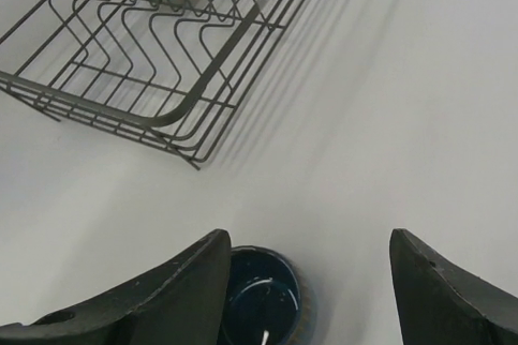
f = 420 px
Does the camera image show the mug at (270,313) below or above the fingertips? below
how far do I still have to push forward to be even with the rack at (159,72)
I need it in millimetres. 296 millimetres
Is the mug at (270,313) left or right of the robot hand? left
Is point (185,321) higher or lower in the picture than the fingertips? lower
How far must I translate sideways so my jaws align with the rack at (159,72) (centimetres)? left by 16.6 centimetres
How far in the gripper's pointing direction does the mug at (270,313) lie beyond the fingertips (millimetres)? 45 millimetres
